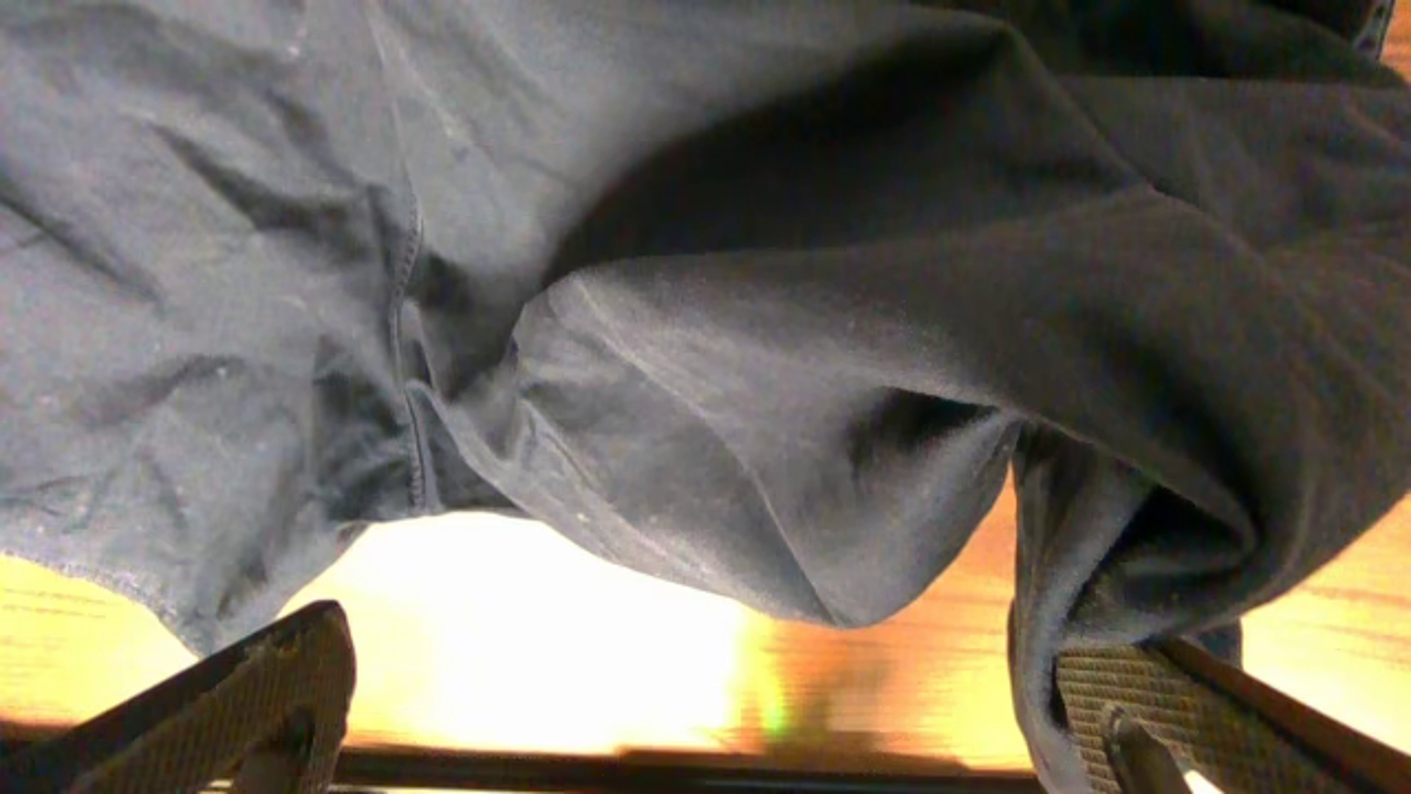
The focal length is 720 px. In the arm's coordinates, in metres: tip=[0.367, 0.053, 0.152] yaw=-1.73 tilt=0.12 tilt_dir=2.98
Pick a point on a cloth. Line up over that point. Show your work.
Cloth: at (320, 177)
Spot straight below the gripper: (702, 242)
Error right in the picture ≈ -0.120 m
Error up in the picture ≈ 0.020 m
Picture right, in the arm's axes = (cos(yaw), sin(yaw)) = (cos(-1.73), sin(-1.73)) = (-0.159, -0.987)
Picture up, in the arm's axes = (-sin(yaw), cos(yaw)) = (0.987, -0.159)
Move = error right × picture right + error up × picture up = -0.120 × (-0.159, -0.987) + 0.020 × (0.987, -0.159) = (0.039, 0.115) m
Goal = tip + move = (0.367, 0.053) + (0.039, 0.115) = (0.406, 0.168) m
Distance to move = √(0.039² + 0.115²) = 0.121 m
Lined up already (within 0.02 m)? 0.121 ≥ 0.02, so no
